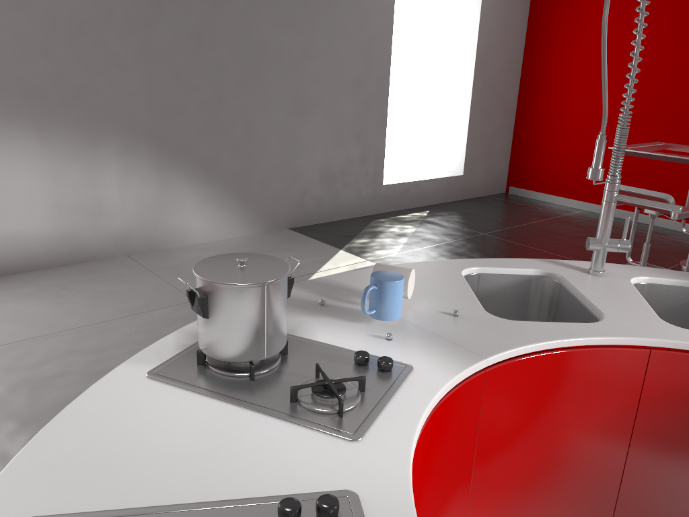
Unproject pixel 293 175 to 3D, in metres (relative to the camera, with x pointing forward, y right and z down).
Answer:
(5.41, -0.46, -0.75)

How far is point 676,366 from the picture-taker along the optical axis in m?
1.44

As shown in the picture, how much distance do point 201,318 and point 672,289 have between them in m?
1.49

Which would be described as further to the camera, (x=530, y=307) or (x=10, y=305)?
(x=10, y=305)

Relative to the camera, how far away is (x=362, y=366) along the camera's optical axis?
1222mm

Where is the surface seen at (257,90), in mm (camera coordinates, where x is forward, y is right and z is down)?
(4934, -721, -1388)

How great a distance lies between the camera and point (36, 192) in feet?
13.3

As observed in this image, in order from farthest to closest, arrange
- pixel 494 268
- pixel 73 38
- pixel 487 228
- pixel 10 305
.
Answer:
pixel 487 228 > pixel 73 38 > pixel 10 305 > pixel 494 268

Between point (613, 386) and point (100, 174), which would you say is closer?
point (613, 386)

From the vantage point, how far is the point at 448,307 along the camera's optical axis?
156 cm

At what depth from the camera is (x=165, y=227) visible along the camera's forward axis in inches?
186

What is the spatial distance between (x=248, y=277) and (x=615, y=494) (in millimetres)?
1155

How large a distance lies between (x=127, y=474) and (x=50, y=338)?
2.64 m

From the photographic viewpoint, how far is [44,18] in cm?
381

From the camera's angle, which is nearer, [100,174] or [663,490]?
[663,490]

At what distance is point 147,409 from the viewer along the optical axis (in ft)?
3.44

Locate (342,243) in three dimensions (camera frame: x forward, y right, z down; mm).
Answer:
(5154, -20, -131)

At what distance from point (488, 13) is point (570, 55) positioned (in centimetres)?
105

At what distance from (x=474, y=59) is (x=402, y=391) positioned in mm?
6132

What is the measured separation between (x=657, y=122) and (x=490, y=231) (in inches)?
85.1

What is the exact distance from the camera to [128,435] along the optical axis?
0.97m

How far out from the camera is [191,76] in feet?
14.9

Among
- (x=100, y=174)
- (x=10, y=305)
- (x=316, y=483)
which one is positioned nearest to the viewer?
(x=316, y=483)
